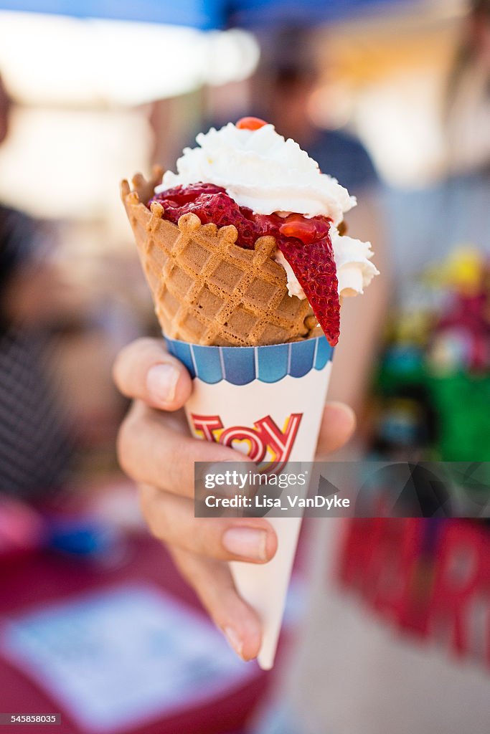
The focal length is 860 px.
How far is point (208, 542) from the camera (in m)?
0.329
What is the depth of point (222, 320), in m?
0.319
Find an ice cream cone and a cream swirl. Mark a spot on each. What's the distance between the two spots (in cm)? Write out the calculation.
Ice cream cone: pixel (212, 279), depth ≈ 31.7 cm
Cream swirl: pixel (276, 191), depth ≈ 30.2 cm
Difference across the image ≈ 3.7 cm
Depth difference = 31.7 - 30.2 = 1.5 cm
Straight-line distance = √(difference across the image² + depth difference²) = √(3.7² + 1.5²) = 4.0 cm
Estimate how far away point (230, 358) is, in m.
0.317
